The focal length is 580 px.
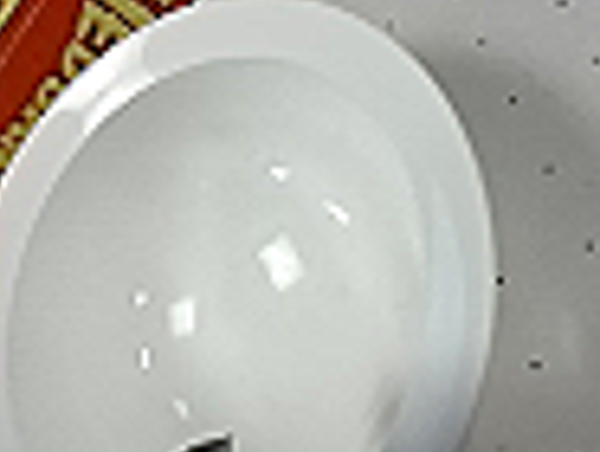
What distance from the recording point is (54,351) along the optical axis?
0.173m

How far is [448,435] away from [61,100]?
142 millimetres

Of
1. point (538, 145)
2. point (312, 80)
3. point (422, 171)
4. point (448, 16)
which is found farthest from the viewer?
point (448, 16)

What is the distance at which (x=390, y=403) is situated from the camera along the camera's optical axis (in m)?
0.160

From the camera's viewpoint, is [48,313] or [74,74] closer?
[48,313]

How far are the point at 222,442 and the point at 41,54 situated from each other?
19.5 cm

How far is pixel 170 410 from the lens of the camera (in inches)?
7.09

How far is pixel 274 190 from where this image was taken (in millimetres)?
183

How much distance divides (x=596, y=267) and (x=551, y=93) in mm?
53

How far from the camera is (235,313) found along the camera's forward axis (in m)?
0.190

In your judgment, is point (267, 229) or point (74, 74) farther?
point (74, 74)

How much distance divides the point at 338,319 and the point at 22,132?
165 millimetres

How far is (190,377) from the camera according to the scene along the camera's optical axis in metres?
0.186

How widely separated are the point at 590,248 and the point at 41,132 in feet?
0.520

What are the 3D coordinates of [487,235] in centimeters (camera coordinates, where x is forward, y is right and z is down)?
(10.0, 3.3, 0.2)

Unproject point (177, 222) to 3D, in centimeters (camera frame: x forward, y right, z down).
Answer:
(18.9, -3.9, -0.1)

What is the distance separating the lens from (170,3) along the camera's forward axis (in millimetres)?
256

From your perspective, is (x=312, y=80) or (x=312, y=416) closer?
(x=312, y=80)

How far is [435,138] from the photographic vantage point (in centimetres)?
10.9

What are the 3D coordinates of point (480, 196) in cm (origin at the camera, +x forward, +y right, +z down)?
(10.2, 3.2, -0.5)

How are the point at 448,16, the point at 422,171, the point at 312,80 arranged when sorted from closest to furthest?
1. the point at 422,171
2. the point at 312,80
3. the point at 448,16

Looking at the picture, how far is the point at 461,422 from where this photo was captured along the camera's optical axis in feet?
0.317

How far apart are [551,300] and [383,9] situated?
117 mm
